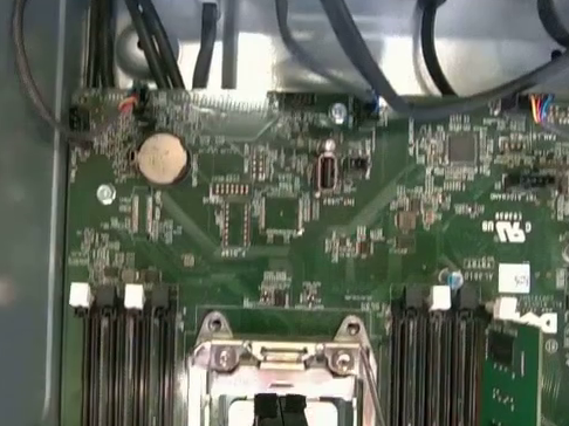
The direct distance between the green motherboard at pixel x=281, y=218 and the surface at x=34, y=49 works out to 110 millimetres.
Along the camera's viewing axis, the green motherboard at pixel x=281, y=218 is 190 millimetres out.
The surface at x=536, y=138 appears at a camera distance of 199 millimetres.
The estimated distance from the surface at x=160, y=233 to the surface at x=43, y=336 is 60 millimetres.
